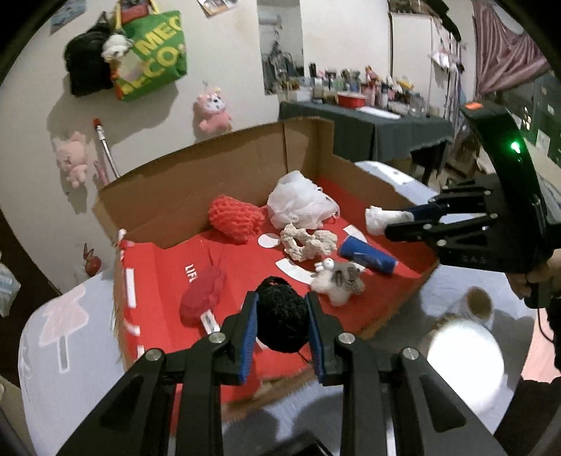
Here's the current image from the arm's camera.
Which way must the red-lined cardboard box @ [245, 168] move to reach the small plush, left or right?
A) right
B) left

A) right

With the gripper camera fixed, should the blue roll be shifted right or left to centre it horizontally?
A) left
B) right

A) left

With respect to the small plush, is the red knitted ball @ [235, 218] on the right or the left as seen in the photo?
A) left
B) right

A) left

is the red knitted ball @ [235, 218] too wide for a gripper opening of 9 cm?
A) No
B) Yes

A) No

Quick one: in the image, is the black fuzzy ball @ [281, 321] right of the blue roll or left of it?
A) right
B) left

B) left

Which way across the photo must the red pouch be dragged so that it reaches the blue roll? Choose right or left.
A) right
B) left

A) right

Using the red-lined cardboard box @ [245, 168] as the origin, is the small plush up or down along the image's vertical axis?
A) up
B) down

B) down

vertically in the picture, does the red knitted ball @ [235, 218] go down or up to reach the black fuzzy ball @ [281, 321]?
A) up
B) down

B) down

